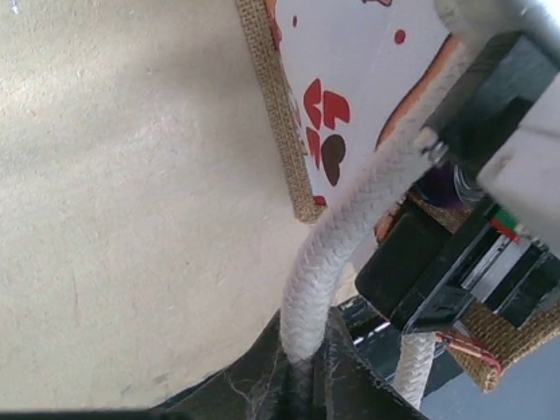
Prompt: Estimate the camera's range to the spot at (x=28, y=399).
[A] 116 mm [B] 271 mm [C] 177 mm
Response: [B] 271 mm

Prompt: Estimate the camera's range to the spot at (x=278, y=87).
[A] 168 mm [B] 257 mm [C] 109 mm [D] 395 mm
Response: [B] 257 mm

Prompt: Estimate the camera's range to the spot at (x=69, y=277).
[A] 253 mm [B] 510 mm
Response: [A] 253 mm

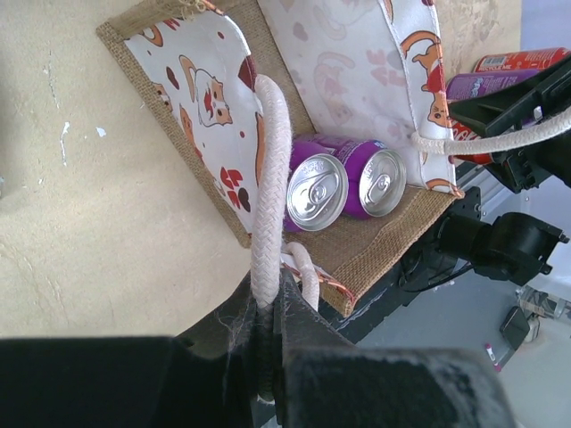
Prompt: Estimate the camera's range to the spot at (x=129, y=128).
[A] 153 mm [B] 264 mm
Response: [B] 264 mm

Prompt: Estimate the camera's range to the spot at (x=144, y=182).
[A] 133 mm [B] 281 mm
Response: [B] 281 mm

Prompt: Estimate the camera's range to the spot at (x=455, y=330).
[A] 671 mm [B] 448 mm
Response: [A] 671 mm

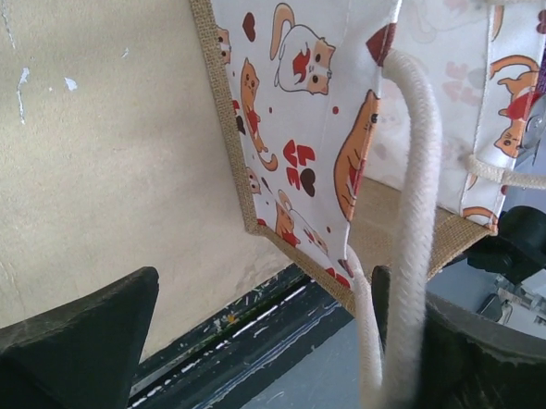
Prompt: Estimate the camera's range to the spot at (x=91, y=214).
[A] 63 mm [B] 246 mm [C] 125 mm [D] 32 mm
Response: [B] 246 mm

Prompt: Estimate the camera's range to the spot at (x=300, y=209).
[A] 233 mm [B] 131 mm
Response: [A] 233 mm

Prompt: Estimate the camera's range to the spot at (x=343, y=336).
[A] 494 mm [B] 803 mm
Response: [A] 494 mm

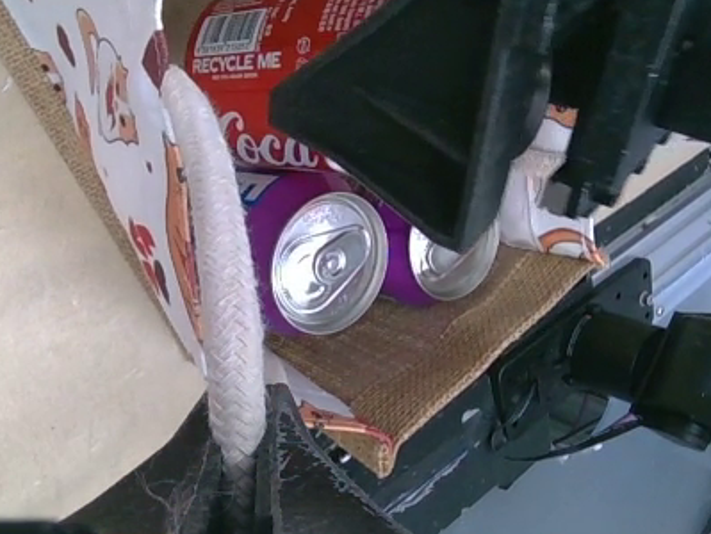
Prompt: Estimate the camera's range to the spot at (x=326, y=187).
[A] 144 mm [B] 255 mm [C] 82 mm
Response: [B] 255 mm

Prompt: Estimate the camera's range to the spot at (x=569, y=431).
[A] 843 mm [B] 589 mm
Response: [B] 589 mm

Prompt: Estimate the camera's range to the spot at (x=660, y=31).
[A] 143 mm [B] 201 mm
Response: [A] 143 mm

